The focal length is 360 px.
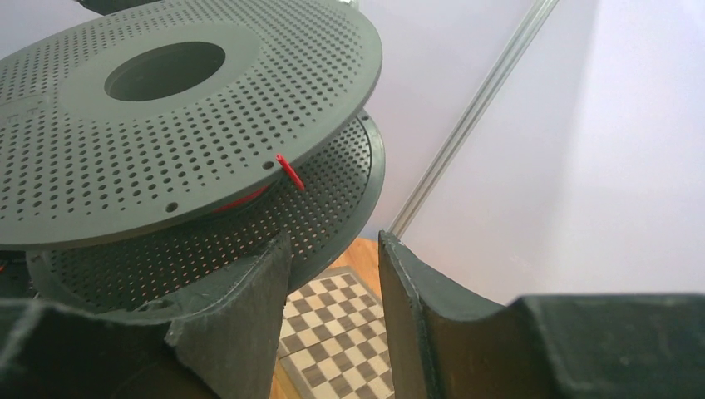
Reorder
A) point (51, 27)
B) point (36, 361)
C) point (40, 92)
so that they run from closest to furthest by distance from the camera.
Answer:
point (36, 361)
point (40, 92)
point (51, 27)

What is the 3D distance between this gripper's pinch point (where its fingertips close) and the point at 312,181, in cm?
4.4

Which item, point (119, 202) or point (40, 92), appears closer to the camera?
point (119, 202)

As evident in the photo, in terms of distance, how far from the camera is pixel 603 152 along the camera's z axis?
24.86 inches

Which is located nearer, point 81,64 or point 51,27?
point 81,64

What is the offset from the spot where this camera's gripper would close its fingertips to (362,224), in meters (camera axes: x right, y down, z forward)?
(0.012, -0.006, 0.016)

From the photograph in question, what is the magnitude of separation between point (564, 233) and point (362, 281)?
40.0 cm

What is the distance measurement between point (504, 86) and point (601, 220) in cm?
41.1

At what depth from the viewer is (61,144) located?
12.6 cm

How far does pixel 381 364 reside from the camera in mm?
589

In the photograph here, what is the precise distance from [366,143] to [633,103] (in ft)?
2.124

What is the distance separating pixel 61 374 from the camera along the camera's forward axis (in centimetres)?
3.5

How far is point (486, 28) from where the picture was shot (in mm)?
817

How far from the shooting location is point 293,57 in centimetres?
15.2

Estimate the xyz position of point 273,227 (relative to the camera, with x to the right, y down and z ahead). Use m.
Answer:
(-0.034, 0.014, 0.162)

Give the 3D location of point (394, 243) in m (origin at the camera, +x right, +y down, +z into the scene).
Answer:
(0.016, 0.016, 0.122)

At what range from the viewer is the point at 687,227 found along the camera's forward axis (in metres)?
0.508

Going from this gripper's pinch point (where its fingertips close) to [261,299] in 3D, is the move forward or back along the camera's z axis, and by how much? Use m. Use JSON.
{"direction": "back", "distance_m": 0.055}

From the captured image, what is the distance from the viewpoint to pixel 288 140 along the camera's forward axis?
0.378 feet

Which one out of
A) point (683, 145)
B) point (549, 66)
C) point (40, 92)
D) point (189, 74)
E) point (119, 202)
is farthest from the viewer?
point (549, 66)

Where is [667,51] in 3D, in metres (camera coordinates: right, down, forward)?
(0.531, -0.243, 0.590)

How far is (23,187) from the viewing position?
11.3 centimetres

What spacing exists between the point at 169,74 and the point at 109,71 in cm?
3.1

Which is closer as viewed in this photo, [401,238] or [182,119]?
[182,119]

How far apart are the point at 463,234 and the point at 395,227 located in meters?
0.240

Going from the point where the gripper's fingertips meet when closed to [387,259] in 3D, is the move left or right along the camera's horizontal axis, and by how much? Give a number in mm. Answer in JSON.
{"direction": "right", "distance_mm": 18}
